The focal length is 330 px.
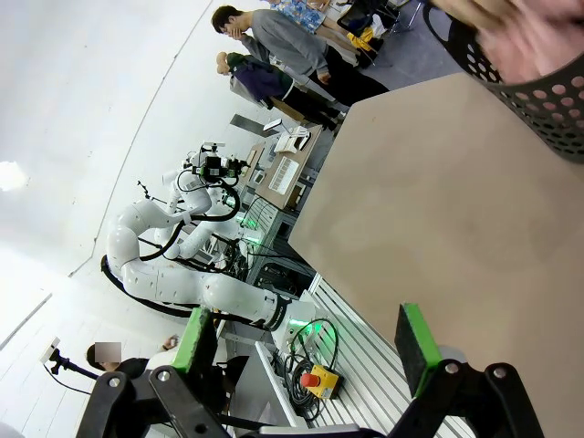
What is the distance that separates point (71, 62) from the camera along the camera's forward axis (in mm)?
2764

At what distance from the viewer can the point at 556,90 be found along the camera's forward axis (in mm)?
210

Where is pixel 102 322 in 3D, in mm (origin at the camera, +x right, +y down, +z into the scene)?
(-1827, 944, 2699)

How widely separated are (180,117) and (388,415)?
11.435 feet

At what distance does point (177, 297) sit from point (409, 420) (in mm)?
937

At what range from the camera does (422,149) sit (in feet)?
2.25

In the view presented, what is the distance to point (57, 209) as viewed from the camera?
313.9cm

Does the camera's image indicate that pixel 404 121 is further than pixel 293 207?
No

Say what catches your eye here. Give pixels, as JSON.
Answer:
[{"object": "basket", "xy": [538, 82]}]

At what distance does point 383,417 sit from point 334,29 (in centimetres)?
406.6

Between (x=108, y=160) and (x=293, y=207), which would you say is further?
(x=108, y=160)

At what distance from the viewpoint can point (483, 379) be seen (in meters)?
0.09

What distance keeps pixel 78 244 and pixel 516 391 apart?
4150 mm

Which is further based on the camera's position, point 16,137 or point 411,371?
point 16,137

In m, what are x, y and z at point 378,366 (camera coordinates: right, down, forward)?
(0.207, 0.345, 0.732)

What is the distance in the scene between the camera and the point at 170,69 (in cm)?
318.0

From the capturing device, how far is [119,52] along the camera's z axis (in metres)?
2.93

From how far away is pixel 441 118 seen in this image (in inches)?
26.05
